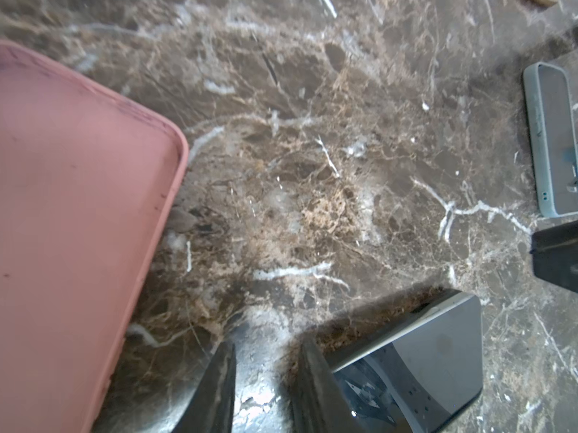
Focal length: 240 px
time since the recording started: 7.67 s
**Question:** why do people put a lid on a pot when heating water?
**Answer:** it keeps the heat in so the water boils faster.

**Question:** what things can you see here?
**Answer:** a pink tray-like object, a glossy black box-like object, a grey-blue framed rectangular object, a black piece at the right edge and dark gripper fingers.

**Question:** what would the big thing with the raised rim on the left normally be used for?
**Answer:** holding small items

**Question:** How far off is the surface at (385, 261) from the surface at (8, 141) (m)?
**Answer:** 0.189

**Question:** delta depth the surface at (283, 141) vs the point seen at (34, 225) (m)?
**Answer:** 0.053

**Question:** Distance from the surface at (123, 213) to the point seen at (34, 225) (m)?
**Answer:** 0.028

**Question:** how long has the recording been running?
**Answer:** it's been running for 7.67 seconds.

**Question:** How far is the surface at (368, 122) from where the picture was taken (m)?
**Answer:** 0.164

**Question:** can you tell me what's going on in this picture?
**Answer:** a gripper's dark fingers are over a brown marbled surface, with a pink tray-like object on the left and a glossy black box-like object near the bottom.

